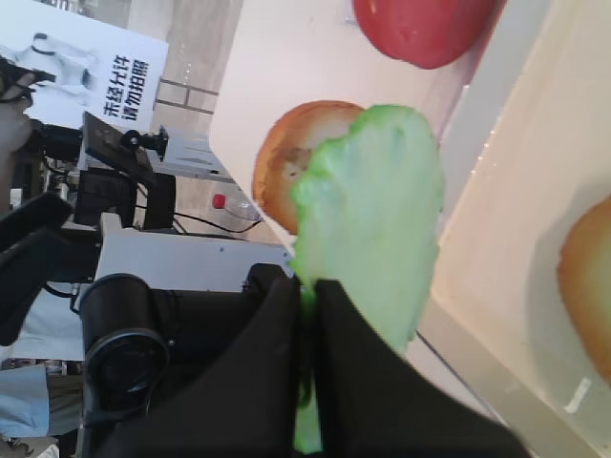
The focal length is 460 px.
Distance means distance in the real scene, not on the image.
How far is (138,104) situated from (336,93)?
2471mm

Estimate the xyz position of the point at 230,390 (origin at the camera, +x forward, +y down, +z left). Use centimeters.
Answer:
(6.8, 2.6, 1.1)

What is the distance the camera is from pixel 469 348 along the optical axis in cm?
25.4

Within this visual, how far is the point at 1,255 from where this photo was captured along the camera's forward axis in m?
0.289

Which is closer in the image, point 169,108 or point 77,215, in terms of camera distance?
point 77,215

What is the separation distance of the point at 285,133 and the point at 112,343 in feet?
0.687

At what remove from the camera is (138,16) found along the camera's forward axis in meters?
3.617

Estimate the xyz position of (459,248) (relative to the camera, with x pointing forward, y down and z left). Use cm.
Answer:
(28.0, 2.1, -9.1)

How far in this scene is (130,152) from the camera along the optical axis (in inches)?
44.67

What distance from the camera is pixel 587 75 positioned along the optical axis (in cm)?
23.0

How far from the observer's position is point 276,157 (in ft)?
0.938

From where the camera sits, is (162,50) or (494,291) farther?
(162,50)

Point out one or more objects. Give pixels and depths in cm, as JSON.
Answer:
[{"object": "lettuce", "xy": [377, 220], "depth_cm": 13.9}]

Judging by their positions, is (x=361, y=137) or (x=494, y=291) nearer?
(x=361, y=137)

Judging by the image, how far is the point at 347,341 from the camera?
8.5 centimetres

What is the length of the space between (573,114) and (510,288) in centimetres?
9.4

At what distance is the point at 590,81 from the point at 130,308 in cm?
35.3

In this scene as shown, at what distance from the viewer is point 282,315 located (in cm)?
9.6
